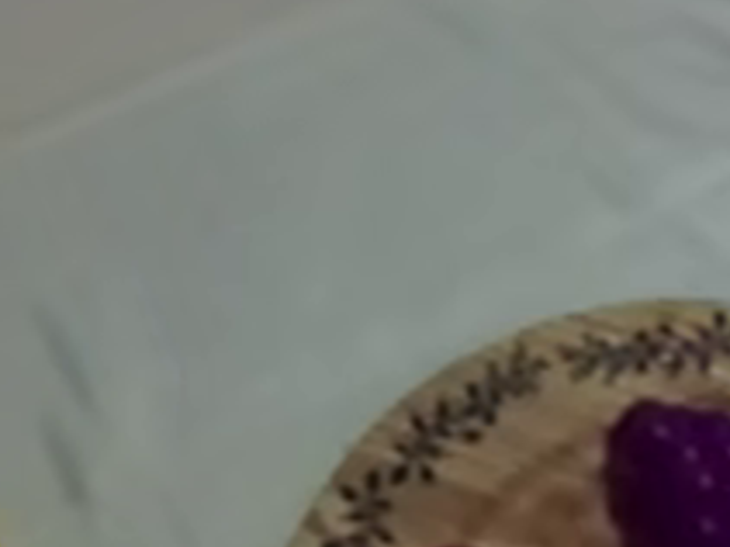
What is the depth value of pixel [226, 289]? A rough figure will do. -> 22 inches.
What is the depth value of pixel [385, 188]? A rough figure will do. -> 24 inches.
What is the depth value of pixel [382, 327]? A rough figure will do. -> 22 inches.
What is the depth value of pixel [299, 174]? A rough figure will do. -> 24 inches.
